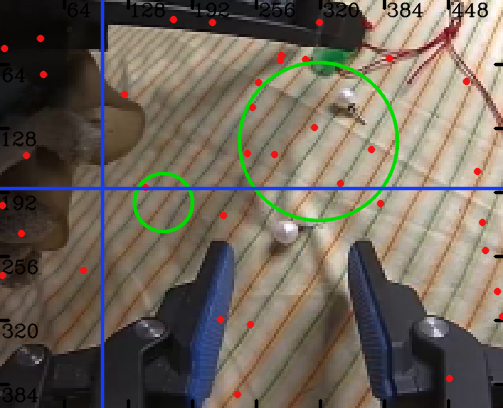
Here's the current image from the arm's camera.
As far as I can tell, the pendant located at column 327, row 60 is 180 mm from the camera.
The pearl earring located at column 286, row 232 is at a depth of 145 mm.
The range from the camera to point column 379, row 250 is 137 mm.
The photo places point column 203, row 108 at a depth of 191 mm.
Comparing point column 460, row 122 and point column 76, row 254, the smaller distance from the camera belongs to point column 460, row 122.
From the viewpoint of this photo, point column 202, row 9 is 71 mm away.
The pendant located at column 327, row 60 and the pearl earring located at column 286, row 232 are 88 mm apart.
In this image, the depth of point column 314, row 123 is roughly 167 mm.
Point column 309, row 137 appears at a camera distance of 165 mm.
